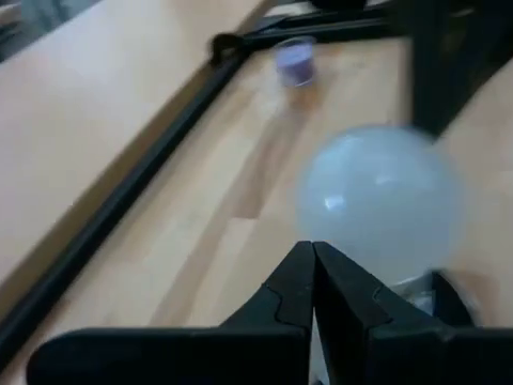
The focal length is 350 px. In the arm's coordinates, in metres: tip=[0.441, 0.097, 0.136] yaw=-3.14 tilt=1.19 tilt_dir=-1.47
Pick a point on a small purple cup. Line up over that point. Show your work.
Small purple cup: at (295, 59)
Going straight down, the gripper lands: below the picture
Gap right in the picture ≈ -0.012 m
Gap up in the picture ≈ 0.365 m
Picture right, in the arm's axes = (cos(yaw), sin(yaw)) = (cos(-3.14), sin(-3.14)) = (-1.000, -0.002)
Picture up, in the arm's axes = (-sin(yaw), cos(yaw)) = (0.002, -1.000)
Move = gap right * picture right + gap up * picture up = -0.012 * (-1.000, -0.002) + 0.365 * (0.002, -1.000) = (0.013, -0.365) m
Target = tip + move = (0.441, 0.097) + (0.013, -0.365) = (0.454, -0.268) m
Length of the move = sqrt(0.013^2 + (-0.365)^2) = 0.365 m
Already lined up (within 0.02 m)? 0.365 >= 0.02, so no
